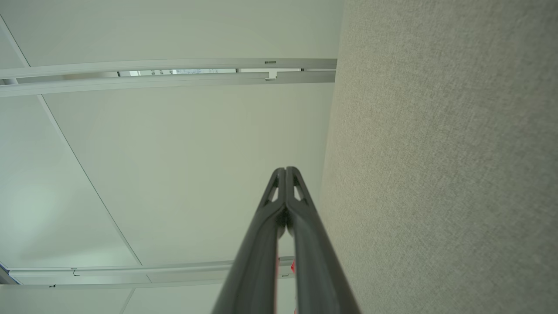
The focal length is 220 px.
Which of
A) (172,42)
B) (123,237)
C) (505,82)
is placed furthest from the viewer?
(123,237)

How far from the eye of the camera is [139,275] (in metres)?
1.19

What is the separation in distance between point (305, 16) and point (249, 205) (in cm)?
77.3

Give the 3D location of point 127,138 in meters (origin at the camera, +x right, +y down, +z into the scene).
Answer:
(-0.569, -0.068, 0.798)

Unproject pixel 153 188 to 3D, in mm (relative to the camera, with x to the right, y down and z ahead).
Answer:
(-541, 139, 922)

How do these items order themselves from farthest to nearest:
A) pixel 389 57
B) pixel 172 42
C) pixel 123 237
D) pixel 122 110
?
pixel 123 237 → pixel 122 110 → pixel 172 42 → pixel 389 57

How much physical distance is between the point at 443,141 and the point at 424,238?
0.278 feet

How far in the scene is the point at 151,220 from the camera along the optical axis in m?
1.02

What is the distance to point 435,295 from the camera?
0.17 m

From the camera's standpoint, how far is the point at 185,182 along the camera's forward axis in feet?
3.00

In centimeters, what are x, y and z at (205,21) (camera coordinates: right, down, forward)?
(-21.5, -39.5, 62.2)

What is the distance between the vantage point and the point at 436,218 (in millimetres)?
167

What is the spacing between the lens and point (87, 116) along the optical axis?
74.8 cm

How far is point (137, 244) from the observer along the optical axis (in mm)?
1100

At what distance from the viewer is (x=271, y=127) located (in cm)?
80.7

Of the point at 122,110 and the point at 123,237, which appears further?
the point at 123,237

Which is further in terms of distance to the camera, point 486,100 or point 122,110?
point 122,110

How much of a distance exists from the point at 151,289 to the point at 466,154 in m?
1.54

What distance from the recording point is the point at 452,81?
0.482 feet

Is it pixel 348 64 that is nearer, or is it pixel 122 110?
pixel 348 64

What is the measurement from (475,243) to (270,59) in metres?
0.68

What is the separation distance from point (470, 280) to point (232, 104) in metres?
0.73

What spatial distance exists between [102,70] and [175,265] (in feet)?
3.42
